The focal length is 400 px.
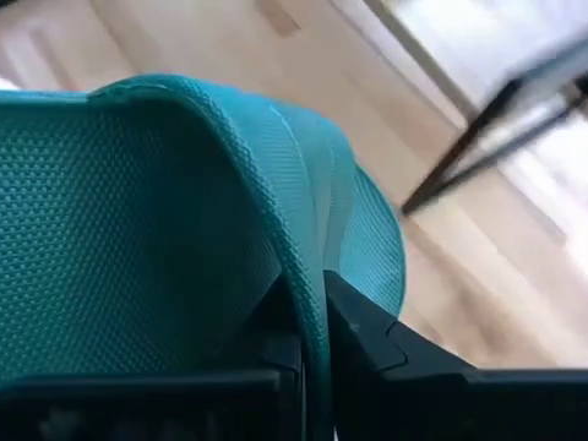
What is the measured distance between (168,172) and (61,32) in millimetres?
407

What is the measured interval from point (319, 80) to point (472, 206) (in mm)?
186

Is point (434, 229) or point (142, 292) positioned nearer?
point (142, 292)

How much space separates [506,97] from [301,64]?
22.7cm

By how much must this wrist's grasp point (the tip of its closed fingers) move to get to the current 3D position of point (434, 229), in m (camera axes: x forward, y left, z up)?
(0.241, -0.114, 0.010)

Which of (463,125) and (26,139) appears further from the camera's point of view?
(463,125)

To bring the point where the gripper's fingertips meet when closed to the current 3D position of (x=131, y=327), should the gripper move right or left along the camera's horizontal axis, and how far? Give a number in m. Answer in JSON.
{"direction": "left", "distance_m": 0.050}

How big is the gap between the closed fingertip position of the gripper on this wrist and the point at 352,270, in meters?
0.054

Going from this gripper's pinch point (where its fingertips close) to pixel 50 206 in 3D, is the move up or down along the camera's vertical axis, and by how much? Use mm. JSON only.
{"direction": "up", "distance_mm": 21}

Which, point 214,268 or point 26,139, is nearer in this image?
point 26,139

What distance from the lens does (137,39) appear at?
1.313 feet

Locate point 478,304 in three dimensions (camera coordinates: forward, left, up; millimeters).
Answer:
(332, -151, -69)

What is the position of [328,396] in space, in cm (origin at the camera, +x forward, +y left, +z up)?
(7.6, -0.7, -3.3)

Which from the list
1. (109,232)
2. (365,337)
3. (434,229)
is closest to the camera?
(365,337)

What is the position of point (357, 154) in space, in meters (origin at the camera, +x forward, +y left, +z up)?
(0.369, -0.058, 0.060)

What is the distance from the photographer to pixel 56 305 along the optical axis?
0.096 m

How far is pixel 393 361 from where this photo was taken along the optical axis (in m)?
0.062

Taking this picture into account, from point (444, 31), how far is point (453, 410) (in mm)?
454

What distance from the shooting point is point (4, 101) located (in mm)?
82

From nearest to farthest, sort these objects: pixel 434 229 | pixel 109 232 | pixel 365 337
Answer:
pixel 365 337
pixel 109 232
pixel 434 229

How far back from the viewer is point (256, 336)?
6.9 centimetres

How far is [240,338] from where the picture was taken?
68 millimetres

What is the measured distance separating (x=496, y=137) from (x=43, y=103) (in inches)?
15.27

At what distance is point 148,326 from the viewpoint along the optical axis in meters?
0.107

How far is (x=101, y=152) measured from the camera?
93 mm

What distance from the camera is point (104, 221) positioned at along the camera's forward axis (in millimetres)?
97
